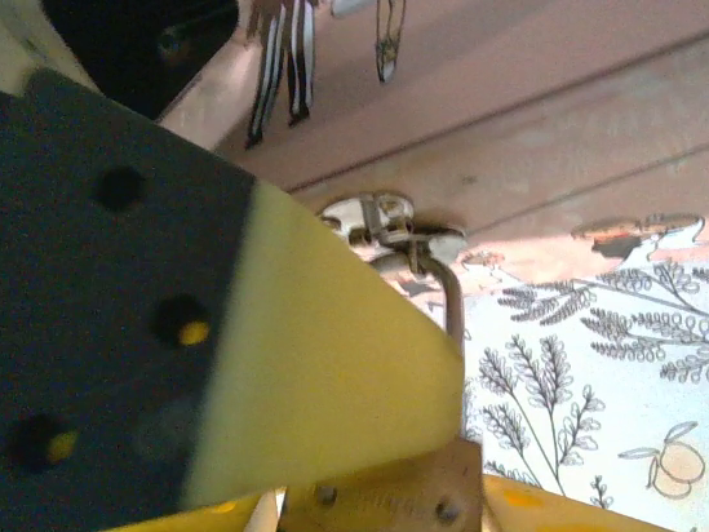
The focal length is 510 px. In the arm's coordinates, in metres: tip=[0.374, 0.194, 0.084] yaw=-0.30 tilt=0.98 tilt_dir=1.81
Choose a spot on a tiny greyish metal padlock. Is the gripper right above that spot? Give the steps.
Tiny greyish metal padlock: pixel (379, 517)
Where the gripper would land: (369, 501)
Error right in the picture ~ 0.009 m
Error up in the picture ~ -0.002 m
Picture right, in the arm's axes = (cos(yaw), sin(yaw)) = (cos(-0.30), sin(-0.30)) = (0.955, -0.296)
Picture up, in the arm's axes = (-sin(yaw), cos(yaw)) = (0.296, 0.955)
Move = error right * picture right + error up * picture up = 0.009 * (0.955, -0.296) + (-0.002) * (0.296, 0.955) = (0.008, -0.005) m
New position = tip + move = (0.374, 0.194) + (0.008, -0.005) = (0.382, 0.189) m
Length of the move = sqrt(0.008**2 + (-0.005)**2) = 0.009 m
Lined up (within 0.02 m)? 0.009 < 0.02, so yes
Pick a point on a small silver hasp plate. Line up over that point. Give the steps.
Small silver hasp plate: pixel (386, 221)
Where the gripper would land: (369, 501)
Error right in the picture ~ 0.011 m
Error up in the picture ~ 0.054 m
Picture right, in the arm's axes = (cos(yaw), sin(yaw)) = (cos(-0.30), sin(-0.30)) = (0.955, -0.296)
Picture up, in the arm's axes = (-sin(yaw), cos(yaw)) = (0.296, 0.955)
Move = error right * picture right + error up * picture up = 0.011 * (0.955, -0.296) + 0.054 * (0.296, 0.955) = (0.026, 0.048) m
New position = tip + move = (0.374, 0.194) + (0.026, 0.048) = (0.400, 0.242) m
Length of the move = sqrt(0.026**2 + 0.048**2) = 0.055 m
Lined up to begin with (within 0.02 m)? 0.055 >= 0.02, so no
